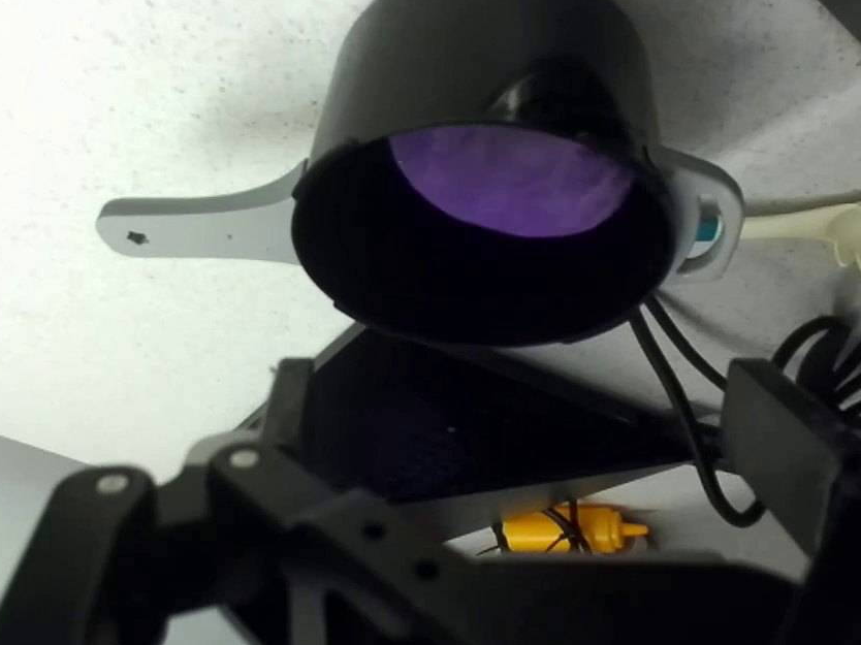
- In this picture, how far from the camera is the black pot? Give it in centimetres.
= 23.2
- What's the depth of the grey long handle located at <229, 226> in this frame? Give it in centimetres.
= 24.6
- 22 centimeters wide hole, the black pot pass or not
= Yes.
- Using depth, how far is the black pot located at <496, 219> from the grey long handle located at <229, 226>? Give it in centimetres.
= 8.5
